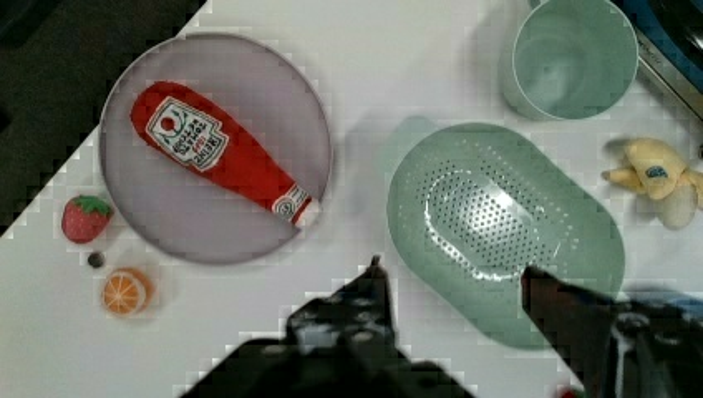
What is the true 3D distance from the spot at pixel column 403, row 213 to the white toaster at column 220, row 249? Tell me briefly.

This photo doesn't show any white toaster.

At which pixel can you see the strainer, and how far away, in cm?

column 504, row 231, 56.3 centimetres

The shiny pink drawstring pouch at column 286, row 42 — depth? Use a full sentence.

I don't see the shiny pink drawstring pouch anywhere in the frame.

